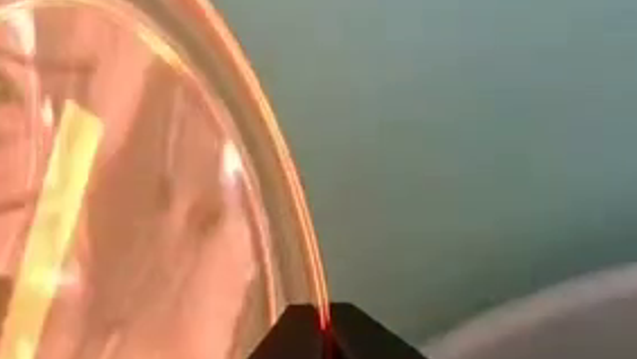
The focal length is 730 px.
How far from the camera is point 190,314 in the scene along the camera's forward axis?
0.515ft

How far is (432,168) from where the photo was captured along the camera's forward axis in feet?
0.519

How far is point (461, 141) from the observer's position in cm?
15.7

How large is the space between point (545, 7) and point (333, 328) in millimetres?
89

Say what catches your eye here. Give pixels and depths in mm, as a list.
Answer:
- small translucent orange plate [62, 188]: 162 mm

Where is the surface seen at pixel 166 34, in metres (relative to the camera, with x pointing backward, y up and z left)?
(-0.158, 0.031, 0.034)

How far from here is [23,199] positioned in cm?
16.3

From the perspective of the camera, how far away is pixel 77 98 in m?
0.160

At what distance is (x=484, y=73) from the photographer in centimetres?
15.5

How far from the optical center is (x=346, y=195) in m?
0.161

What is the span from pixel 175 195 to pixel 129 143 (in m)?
0.016

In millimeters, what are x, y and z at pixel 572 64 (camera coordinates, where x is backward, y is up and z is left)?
(-153, 23, -50)

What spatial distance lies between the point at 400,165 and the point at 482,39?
0.100 feet

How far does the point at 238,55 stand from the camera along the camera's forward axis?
0.160 metres

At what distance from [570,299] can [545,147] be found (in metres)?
0.032
